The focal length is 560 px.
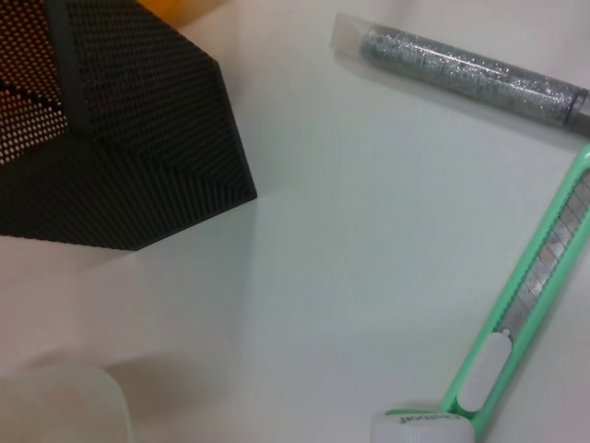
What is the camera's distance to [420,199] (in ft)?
0.716

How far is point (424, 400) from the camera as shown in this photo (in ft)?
0.682

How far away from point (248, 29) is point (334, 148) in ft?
0.246

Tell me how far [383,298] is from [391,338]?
0.015 metres

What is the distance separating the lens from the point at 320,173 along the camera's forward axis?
23.7cm

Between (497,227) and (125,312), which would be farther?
(125,312)

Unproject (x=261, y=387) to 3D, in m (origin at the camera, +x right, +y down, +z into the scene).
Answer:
(-0.011, 0.068, 0.236)

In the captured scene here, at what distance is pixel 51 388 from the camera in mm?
218

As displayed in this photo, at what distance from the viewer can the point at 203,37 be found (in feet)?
0.896

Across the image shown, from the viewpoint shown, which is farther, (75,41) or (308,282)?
(308,282)

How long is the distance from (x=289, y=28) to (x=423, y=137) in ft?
0.269

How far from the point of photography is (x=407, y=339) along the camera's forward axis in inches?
8.40

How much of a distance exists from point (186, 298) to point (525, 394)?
14.4cm

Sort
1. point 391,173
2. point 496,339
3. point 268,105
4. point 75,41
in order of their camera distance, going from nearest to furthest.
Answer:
point 75,41, point 496,339, point 391,173, point 268,105

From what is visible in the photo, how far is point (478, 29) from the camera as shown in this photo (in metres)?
0.218

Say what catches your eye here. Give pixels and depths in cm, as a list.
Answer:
- glue (461, 69): 20.7 cm
- art knife (530, 305): 19.2 cm
- pen holder (112, 138): 16.5 cm

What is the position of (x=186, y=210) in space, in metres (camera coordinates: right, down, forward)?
(-0.043, -0.005, 0.236)

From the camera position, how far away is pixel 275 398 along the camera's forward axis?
0.762 feet
